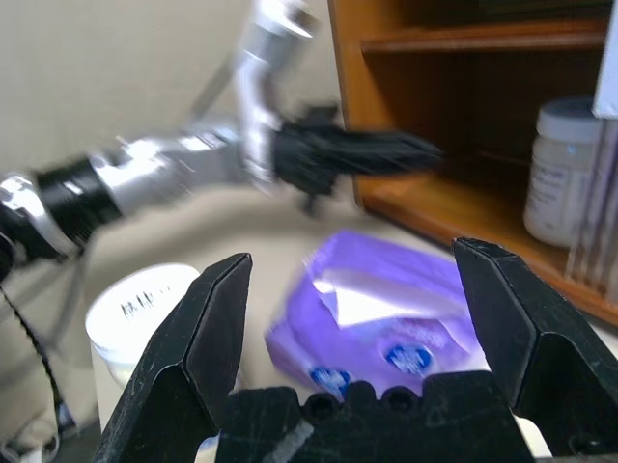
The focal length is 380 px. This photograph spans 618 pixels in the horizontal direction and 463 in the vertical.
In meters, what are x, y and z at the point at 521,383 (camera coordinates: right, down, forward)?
(0.041, 0.029, 0.072)

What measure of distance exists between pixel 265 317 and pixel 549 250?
0.21 metres

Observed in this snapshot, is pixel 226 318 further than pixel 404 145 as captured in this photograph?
No

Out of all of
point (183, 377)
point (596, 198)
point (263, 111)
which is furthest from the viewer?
point (263, 111)

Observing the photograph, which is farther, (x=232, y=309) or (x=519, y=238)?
(x=519, y=238)

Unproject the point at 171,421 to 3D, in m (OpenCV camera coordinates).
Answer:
(-0.024, 0.033, 0.066)

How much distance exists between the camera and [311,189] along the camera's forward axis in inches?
11.12

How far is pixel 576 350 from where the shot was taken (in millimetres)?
63

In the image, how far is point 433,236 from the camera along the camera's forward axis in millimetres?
317

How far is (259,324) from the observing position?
0.882 feet

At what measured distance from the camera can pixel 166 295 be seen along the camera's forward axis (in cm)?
17.9

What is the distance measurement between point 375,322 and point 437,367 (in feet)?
0.14

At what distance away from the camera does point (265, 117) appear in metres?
0.27

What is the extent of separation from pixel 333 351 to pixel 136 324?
9.7 cm

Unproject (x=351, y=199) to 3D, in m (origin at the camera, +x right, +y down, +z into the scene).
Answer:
(0.054, -0.037, 0.453)

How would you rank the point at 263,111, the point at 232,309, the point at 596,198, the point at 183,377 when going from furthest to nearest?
the point at 263,111 > the point at 596,198 > the point at 232,309 > the point at 183,377

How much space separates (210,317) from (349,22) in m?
0.31

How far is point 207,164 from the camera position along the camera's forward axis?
288mm

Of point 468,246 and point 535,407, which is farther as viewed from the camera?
point 468,246

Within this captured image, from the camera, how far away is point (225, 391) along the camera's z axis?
82 millimetres

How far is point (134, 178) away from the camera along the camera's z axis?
0.27 meters

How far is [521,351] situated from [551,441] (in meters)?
0.02

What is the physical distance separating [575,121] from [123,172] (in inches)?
11.59
